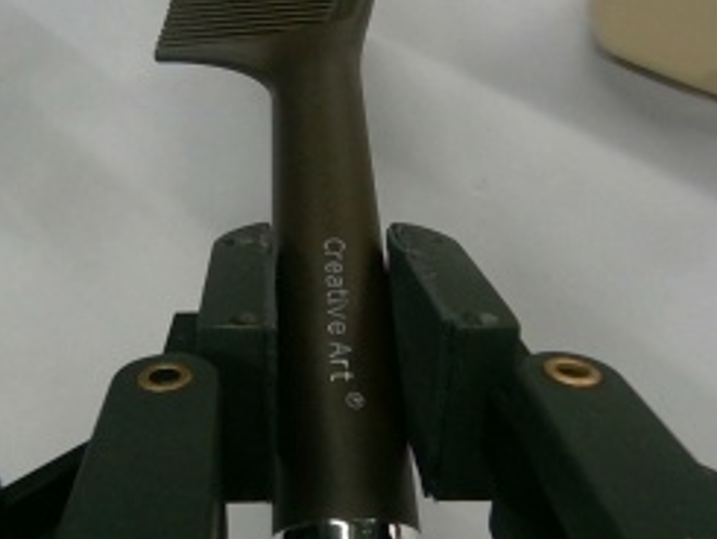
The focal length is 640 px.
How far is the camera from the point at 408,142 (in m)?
0.20

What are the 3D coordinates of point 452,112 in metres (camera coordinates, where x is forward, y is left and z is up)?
(0.205, -0.028, 0.049)

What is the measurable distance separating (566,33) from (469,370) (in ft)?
0.58

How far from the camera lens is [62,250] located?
190mm

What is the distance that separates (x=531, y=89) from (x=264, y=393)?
16.4cm

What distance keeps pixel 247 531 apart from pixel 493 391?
0.291 ft

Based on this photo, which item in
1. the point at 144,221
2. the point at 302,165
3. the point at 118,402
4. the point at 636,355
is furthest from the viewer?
the point at 144,221

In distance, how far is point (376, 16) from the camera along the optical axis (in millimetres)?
234

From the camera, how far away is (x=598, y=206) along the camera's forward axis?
0.594 feet

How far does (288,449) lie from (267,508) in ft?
0.23

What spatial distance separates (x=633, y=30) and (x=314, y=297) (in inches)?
5.91

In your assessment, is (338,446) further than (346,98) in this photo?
No

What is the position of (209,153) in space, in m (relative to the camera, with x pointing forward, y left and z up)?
(0.206, 0.049, 0.038)

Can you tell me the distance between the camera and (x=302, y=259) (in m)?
0.09

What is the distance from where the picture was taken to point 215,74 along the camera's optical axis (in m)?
0.23

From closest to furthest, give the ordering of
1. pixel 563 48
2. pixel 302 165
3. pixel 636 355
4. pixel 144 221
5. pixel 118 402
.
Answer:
pixel 118 402, pixel 302 165, pixel 636 355, pixel 144 221, pixel 563 48

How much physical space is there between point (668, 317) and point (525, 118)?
0.07 m

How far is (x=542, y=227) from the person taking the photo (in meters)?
0.18

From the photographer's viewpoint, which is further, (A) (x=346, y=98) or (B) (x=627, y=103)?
(B) (x=627, y=103)

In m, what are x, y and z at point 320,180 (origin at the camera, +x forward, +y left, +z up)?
(0.100, 0.006, 0.014)

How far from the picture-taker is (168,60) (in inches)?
5.41

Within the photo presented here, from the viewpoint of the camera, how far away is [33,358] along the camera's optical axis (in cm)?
17.1

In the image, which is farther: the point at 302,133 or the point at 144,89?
the point at 144,89
